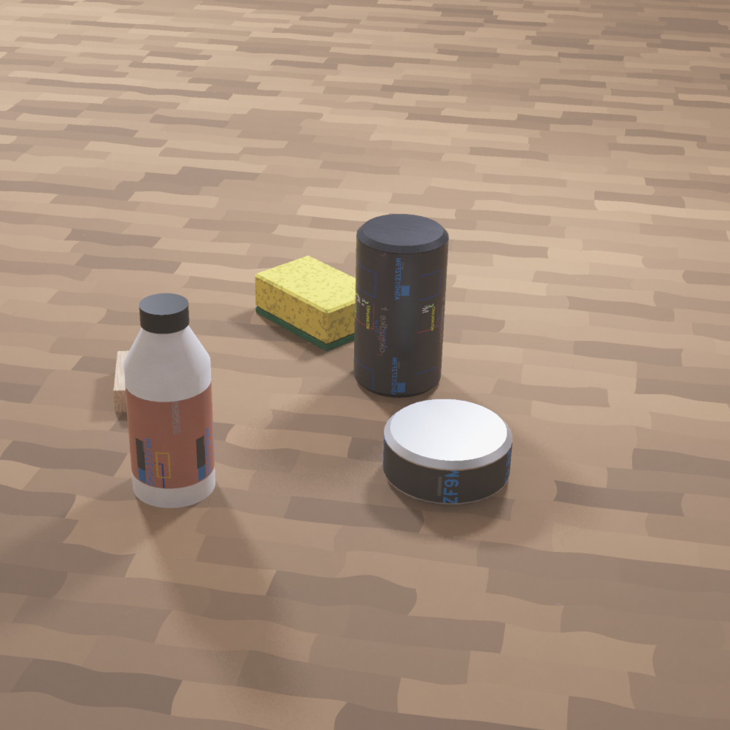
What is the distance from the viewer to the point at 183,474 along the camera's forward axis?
32.78 inches

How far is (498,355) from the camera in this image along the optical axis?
103.3cm

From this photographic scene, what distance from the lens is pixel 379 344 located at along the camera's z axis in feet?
3.116

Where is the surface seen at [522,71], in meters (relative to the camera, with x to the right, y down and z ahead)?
(0.205, -0.384, 1.720)

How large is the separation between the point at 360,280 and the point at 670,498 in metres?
0.263

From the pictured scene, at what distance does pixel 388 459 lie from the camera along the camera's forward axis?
0.860 metres

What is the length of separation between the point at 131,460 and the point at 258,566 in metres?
0.117

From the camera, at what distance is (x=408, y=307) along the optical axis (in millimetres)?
932

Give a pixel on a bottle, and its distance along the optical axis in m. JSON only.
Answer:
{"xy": [169, 406], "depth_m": 0.807}

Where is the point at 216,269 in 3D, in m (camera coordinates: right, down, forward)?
(-0.131, -0.084, 1.161)

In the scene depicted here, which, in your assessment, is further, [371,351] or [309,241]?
[309,241]

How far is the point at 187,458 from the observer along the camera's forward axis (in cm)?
82.8

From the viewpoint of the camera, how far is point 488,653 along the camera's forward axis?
28.66 inches

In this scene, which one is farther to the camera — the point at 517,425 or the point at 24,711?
the point at 517,425

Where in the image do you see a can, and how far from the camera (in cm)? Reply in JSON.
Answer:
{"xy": [399, 304], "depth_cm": 93.0}

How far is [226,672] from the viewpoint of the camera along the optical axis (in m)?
0.710

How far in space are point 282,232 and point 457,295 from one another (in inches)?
7.95

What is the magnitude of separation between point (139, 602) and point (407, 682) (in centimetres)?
16.5

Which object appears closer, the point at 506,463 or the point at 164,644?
the point at 164,644
